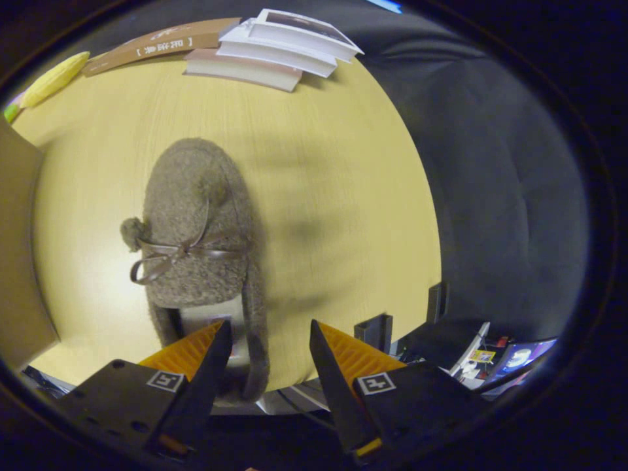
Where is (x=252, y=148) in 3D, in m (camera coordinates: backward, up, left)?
(-0.212, 0.111, 0.065)

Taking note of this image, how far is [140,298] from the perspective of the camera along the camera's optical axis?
0.472ft

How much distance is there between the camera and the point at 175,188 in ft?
0.375

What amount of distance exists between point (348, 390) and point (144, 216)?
157 millimetres

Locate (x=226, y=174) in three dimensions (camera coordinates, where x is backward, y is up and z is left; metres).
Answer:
(-0.142, 0.052, 0.062)

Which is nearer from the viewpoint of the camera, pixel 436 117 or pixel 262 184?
pixel 262 184

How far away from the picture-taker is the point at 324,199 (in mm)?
246

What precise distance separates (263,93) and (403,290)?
1.259 feet

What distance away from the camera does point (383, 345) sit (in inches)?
9.85

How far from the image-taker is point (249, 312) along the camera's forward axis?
13.0 cm

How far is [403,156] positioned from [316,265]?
27.6cm

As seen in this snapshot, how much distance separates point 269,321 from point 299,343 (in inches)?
2.05

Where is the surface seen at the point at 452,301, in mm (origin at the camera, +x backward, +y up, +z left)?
(-728, -301, -598)

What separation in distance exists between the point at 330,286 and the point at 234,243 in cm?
14.6

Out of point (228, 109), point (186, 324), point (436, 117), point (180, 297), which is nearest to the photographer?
point (180, 297)

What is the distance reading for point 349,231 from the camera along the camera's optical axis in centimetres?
25.8

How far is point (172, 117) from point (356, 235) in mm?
277

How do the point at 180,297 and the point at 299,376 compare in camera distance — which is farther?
the point at 299,376

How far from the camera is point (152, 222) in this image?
4.11 inches

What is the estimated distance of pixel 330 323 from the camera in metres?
0.234

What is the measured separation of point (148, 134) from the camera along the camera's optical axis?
15.6 centimetres

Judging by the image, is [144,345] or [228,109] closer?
[144,345]

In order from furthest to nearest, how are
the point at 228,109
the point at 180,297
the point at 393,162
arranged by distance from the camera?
the point at 393,162 > the point at 228,109 > the point at 180,297
